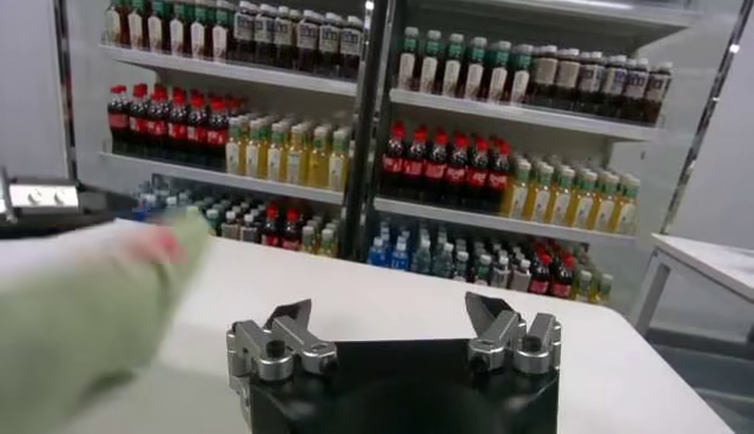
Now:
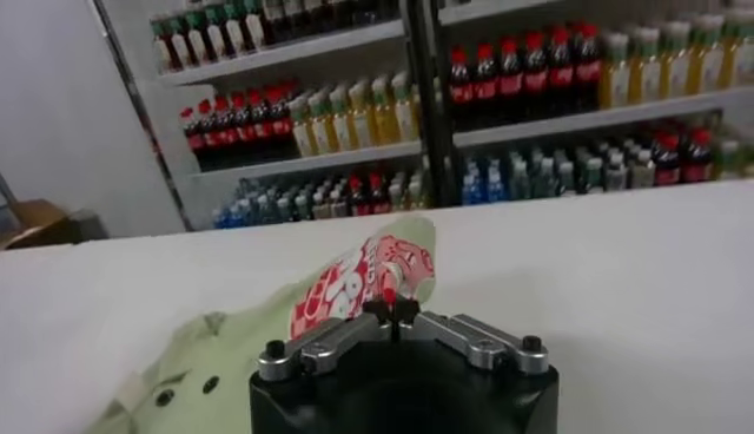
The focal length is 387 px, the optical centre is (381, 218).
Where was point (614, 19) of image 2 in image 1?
[528, 146]
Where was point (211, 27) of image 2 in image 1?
[175, 21]
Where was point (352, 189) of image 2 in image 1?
[268, 218]
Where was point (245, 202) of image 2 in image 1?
[152, 197]
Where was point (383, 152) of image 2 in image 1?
[307, 193]
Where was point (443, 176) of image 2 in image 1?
[356, 231]
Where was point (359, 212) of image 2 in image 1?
[268, 242]
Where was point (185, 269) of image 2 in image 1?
[60, 249]
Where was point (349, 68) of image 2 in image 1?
[298, 108]
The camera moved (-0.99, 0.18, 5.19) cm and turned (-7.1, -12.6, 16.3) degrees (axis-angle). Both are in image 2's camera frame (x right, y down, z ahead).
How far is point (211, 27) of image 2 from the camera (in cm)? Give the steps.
In image 1: (175, 21)
Lens distortion: small
Corrected for the turn = (175, 21) rotated by (7.1, 12.6, -16.3) degrees = (215, 35)
Shift in y = 35 - 27 = 8 px, too small to triangulate
Depth ≈ 125.8 cm
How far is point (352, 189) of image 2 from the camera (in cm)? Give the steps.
In image 1: (268, 218)
Lens distortion: small
Corrected for the turn = (268, 218) rotated by (7.1, 12.6, -16.3) degrees = (353, 190)
Shift in x = 353 - 352 = 1 px, too small to triangulate
Depth ≈ 139.6 cm
